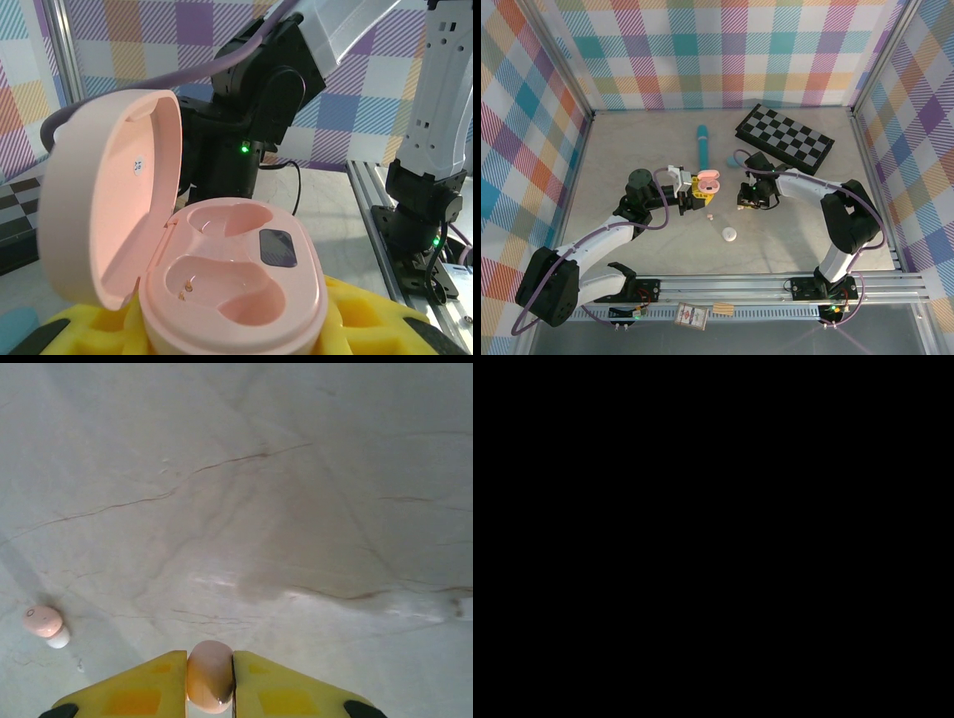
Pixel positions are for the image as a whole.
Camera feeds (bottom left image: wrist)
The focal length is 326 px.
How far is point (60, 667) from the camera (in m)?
0.20
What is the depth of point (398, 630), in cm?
10.0
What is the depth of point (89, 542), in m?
0.15
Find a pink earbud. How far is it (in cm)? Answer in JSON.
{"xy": [210, 680], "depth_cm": 8.1}
